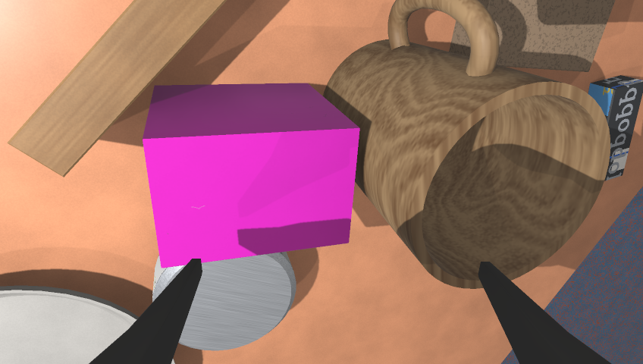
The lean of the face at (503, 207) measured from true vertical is 1°.
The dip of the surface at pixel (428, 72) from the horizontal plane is 89°.
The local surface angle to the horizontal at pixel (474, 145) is 89°.
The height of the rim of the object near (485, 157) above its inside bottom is 0.117 meters.
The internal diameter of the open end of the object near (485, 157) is 0.080 meters.
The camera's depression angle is 59°.
